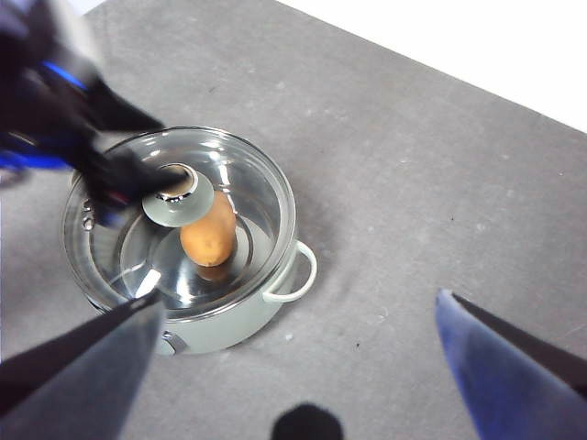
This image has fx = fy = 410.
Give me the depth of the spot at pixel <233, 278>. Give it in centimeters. Close to 50.6 cm.
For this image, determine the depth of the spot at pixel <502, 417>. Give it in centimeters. About 9.4 cm.
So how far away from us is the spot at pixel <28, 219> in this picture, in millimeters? 590 mm.
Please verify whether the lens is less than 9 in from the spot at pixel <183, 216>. no
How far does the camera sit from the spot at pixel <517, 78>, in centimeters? Somewhere near 70.3 cm.
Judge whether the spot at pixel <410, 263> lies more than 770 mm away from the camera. no
